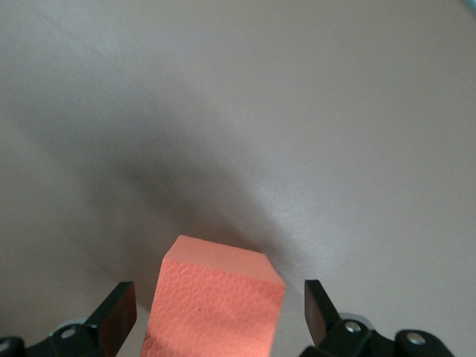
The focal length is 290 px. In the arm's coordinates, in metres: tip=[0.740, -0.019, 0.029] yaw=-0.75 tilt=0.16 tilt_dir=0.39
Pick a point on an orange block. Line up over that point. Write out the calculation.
Orange block: pixel (220, 293)
Going straight down, the gripper lands at: (220, 284)
Error right in the image: about 0.000 m
Error up in the image: about 0.006 m (measured in the arm's xy plane; from this camera angle, the point appears below the landing spot)
Image right, in the arm's axes = (cos(yaw), sin(yaw)) = (cos(-0.75), sin(-0.75)) = (0.732, -0.682)
Image up, in the arm's axes = (-sin(yaw), cos(yaw)) = (0.682, 0.732)
Move = error right * image right + error up * image up = 0.000 * (0.732, -0.682) + 0.006 * (0.682, 0.732) = (0.004, 0.004) m
Target = tip + move = (0.740, -0.019) + (0.004, 0.004) = (0.744, -0.015) m
Length of the move = sqrt(0.004^2 + 0.004^2) = 0.006 m
Lined up already (within 0.02 m)? 0.006 < 0.02, so yes
